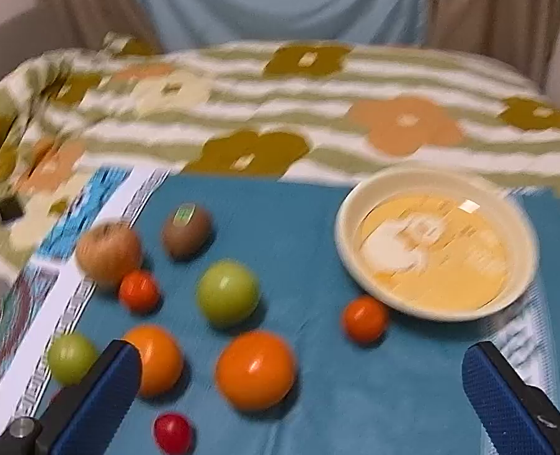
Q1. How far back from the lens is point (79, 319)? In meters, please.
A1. around 0.354 meters

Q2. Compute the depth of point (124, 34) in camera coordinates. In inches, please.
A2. around 62.0 inches

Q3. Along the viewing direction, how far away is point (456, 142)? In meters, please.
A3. around 0.809 meters

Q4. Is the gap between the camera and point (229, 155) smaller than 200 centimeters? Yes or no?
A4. yes

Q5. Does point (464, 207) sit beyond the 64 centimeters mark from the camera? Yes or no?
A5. no

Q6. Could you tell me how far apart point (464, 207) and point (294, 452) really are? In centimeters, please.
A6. around 31.4 centimeters

